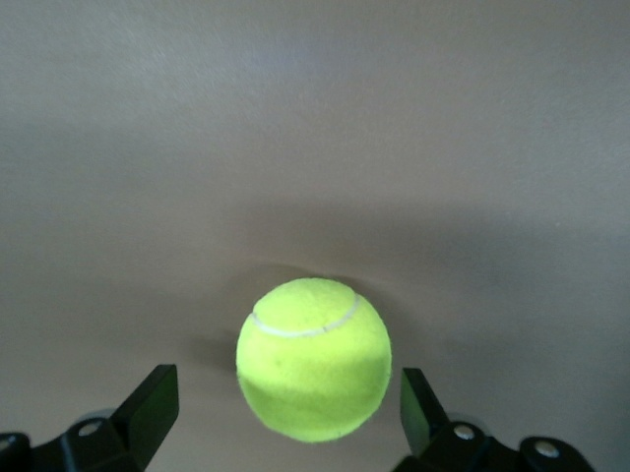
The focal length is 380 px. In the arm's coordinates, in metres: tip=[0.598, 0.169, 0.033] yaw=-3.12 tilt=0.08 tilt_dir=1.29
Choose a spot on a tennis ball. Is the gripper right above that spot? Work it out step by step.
Tennis ball: pixel (313, 348)
Where the gripper would land: (292, 376)
Offset right in the picture ≈ 0.009 m
Offset up in the picture ≈ 0.020 m
Picture right, in the arm's axes = (cos(yaw), sin(yaw)) = (cos(-3.12), sin(-3.12)) = (-1.000, -0.022)
Picture up, in the arm's axes = (-sin(yaw), cos(yaw)) = (0.022, -1.000)
Move = offset right · picture right + offset up · picture up = 0.009 · (-1.000, -0.022) + 0.020 · (0.022, -1.000) = (-0.009, -0.020) m
Target = tip + move = (0.598, 0.169) + (-0.009, -0.020) = (0.589, 0.149) m
Distance to move = √((-0.009)² + (-0.020)²) = 0.022 m
Lined up (within 0.02 m)? 0.022 ≥ 0.02, so no
